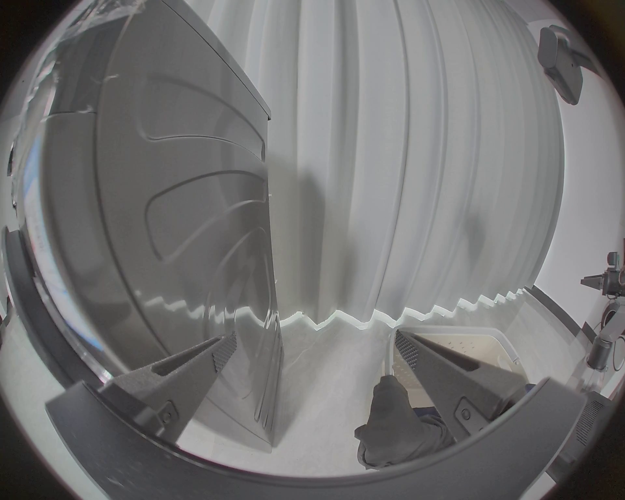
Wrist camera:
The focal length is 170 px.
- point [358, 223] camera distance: 65 centimetres
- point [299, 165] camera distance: 57 centimetres
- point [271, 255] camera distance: 43 centimetres
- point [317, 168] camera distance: 52 centimetres
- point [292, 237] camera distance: 66 centimetres
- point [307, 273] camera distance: 71 centimetres
